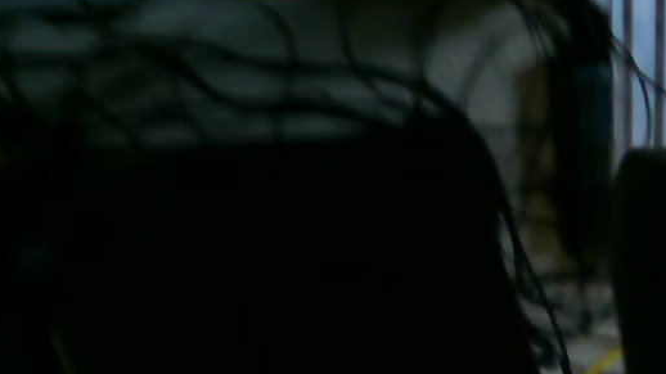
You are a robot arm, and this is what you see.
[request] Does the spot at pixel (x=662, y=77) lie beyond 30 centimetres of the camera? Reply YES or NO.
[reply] YES.
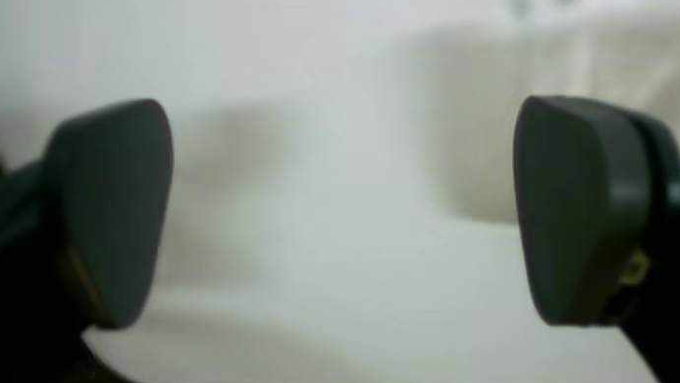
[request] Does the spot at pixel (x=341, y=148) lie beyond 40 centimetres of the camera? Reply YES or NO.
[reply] NO.
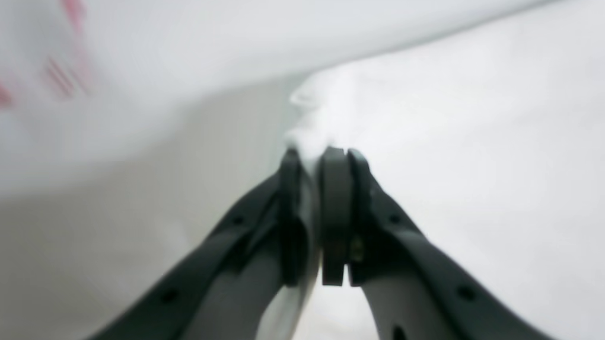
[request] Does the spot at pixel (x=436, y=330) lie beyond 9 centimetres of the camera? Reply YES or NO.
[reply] NO.
